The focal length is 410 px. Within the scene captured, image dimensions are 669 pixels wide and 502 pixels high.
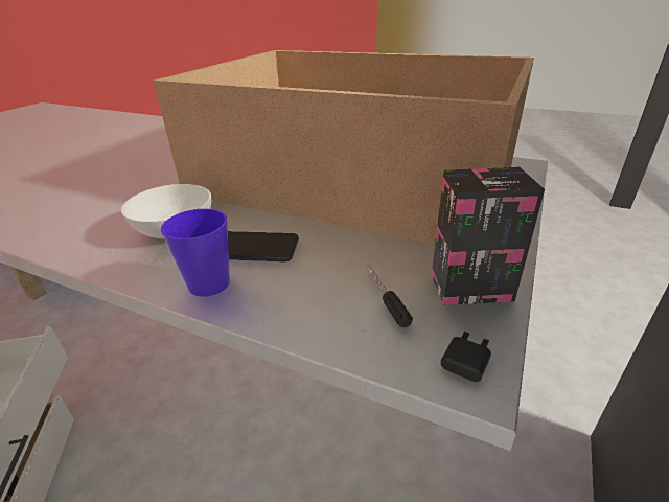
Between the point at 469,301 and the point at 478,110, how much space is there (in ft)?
0.803

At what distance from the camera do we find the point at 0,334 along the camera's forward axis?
5.805ft

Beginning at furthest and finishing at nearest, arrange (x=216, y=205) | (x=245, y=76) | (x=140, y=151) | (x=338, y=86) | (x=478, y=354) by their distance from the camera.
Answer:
(x=140, y=151), (x=338, y=86), (x=245, y=76), (x=216, y=205), (x=478, y=354)

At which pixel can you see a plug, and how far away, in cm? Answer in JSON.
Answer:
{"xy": [466, 358], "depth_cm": 42.9}

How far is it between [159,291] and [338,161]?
0.328 meters

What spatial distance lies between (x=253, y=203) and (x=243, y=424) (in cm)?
90.4

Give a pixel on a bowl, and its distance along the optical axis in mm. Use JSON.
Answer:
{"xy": [163, 206], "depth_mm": 750}

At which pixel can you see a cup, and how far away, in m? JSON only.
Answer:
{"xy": [200, 252], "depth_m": 0.511}

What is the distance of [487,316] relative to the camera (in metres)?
0.509

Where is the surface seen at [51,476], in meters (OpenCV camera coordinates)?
(-0.839, 0.669, 1.218)

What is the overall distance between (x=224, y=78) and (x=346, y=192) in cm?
41.8

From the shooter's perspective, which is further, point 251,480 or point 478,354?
point 251,480

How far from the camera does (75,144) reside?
1.148 meters

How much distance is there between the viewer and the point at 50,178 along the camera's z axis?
942 mm

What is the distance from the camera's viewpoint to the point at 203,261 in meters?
0.522

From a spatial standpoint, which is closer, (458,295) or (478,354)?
(478,354)

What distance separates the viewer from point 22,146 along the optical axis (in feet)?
3.764

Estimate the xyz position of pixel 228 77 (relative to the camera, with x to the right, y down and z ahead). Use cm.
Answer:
(-22.7, -37.1, 88.0)

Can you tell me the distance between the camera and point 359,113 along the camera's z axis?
0.594 m

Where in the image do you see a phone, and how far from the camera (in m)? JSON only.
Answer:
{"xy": [261, 246], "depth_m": 0.648}

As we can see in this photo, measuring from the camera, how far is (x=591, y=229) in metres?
2.346
